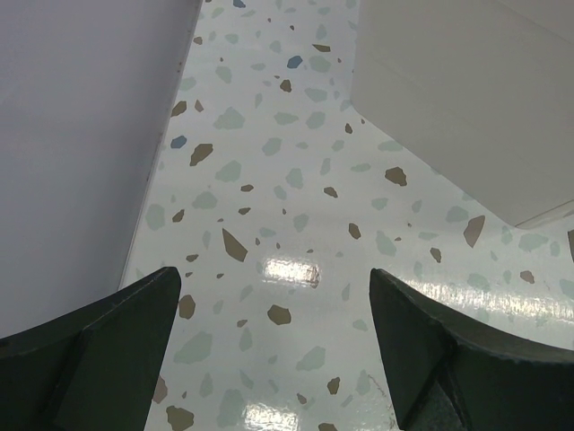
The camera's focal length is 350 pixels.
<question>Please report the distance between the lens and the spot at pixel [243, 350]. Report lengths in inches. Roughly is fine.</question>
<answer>around 11 in</answer>
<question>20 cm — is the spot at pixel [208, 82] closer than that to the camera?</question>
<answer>nope</answer>
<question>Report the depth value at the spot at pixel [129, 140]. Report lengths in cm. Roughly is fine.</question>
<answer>around 33 cm</answer>
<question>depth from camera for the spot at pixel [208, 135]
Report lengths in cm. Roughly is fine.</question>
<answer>around 32 cm</answer>
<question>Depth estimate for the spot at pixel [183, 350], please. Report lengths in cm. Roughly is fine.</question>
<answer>around 27 cm</answer>
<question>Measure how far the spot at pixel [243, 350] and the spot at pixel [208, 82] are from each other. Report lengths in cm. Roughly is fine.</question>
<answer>around 24 cm</answer>
